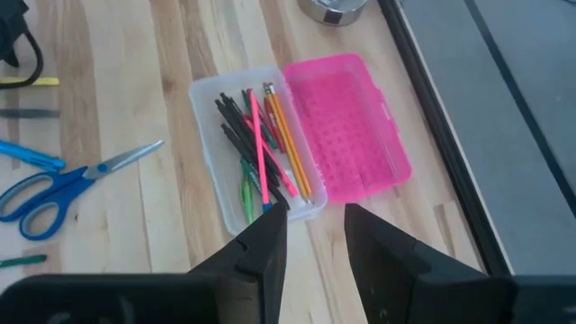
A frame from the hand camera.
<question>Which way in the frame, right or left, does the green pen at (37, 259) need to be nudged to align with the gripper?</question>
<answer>right</answer>
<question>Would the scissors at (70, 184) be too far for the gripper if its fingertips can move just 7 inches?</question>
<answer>yep</answer>
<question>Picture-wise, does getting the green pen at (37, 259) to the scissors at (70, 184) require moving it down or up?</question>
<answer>up</answer>
